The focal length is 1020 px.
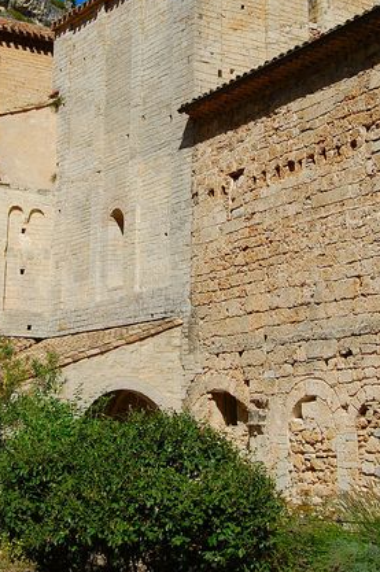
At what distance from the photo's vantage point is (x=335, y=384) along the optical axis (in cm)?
1470

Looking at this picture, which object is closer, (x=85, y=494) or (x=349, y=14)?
(x=85, y=494)

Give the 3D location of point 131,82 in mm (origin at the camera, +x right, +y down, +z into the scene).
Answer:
(-1227, -4222, 20934)

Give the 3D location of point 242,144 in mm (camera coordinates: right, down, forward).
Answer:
(895, -2420, 17333)

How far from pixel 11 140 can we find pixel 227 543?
14.9 m

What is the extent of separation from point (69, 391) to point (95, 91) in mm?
8235

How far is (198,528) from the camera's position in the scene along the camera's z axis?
958 cm

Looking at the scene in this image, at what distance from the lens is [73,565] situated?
9996mm

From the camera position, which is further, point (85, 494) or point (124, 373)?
point (124, 373)

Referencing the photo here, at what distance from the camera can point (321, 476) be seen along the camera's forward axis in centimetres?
1487

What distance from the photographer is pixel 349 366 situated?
47.4 feet

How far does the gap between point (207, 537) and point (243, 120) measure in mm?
9345

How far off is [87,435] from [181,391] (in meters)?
7.60

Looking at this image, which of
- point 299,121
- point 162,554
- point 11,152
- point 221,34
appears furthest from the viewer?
point 11,152

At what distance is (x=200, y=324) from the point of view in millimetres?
17887

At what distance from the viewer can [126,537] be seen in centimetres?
944

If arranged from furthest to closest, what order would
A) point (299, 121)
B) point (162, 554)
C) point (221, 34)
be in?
point (221, 34) → point (299, 121) → point (162, 554)

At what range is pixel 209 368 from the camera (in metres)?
17.6

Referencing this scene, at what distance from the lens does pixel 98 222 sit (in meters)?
21.4

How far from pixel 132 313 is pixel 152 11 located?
246 inches

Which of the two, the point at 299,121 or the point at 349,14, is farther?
the point at 349,14

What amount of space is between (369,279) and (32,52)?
14.8m

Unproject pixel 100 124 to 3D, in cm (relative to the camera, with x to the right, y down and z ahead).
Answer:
(-193, -350, 2182)
